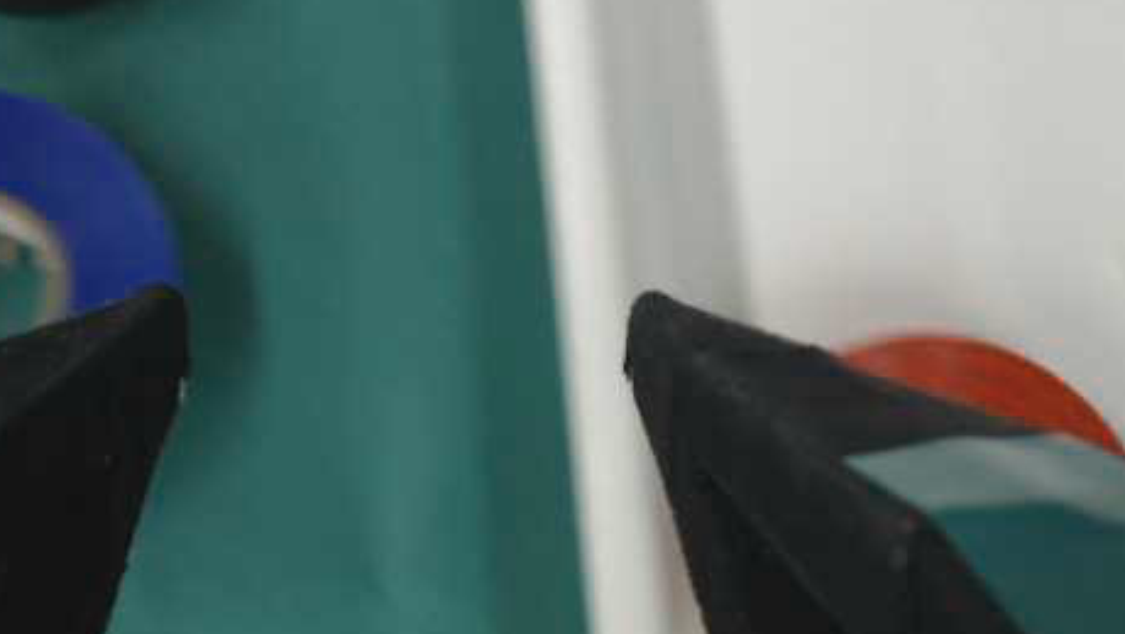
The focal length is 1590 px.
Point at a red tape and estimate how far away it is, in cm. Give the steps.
Location: (974, 383)
Edge pixels: (870, 338), (1105, 416)
Size in pixels = √((1105 − 870)² + (416 − 338)²) = 248 px
Real size ≈ 4.2 cm
Depth = focal length × real size / size in pixels = 1590 × 4.2 / 248 = 26.9 cm
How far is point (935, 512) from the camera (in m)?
0.09
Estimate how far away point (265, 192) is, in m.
0.30
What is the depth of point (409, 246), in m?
0.30
